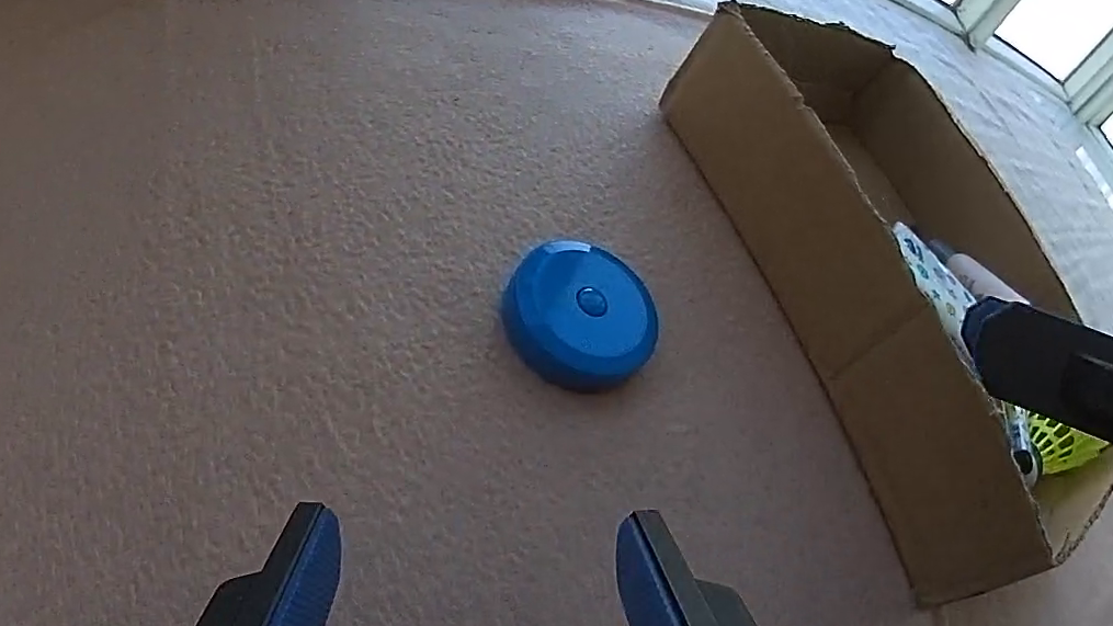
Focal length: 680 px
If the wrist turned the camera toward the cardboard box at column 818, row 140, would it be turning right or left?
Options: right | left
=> right
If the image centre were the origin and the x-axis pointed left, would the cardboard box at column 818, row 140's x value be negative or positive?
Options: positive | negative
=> negative
